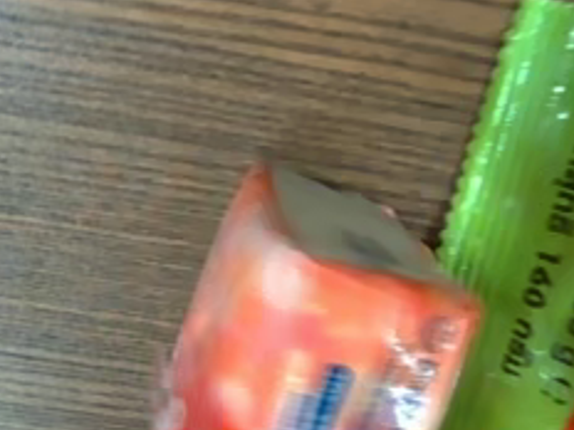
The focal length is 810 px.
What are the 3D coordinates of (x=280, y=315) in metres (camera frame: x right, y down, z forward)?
(-0.001, 0.011, 0.084)

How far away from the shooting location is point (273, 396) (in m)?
0.086

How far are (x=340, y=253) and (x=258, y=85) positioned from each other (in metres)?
0.050

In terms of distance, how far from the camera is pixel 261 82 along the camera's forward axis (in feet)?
0.430

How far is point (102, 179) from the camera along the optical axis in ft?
0.437

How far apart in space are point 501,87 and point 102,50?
6.4 centimetres

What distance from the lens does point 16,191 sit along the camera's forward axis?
133mm

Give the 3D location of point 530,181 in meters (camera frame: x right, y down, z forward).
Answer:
(0.039, -0.005, 0.130)

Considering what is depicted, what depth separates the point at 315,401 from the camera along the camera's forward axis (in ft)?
0.280

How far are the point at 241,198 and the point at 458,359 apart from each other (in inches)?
1.89

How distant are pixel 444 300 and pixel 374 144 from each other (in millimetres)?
52

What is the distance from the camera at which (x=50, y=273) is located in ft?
0.448

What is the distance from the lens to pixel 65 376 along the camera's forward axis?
141 millimetres

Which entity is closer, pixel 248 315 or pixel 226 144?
pixel 248 315

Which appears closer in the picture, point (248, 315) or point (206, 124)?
point (248, 315)

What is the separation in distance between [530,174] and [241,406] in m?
0.067

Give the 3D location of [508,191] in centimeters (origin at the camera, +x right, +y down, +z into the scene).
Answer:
(3.6, -0.4, 13.1)

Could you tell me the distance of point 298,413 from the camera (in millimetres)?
86

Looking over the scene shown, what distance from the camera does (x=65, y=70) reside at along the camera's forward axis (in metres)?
0.129

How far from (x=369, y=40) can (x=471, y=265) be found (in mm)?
40
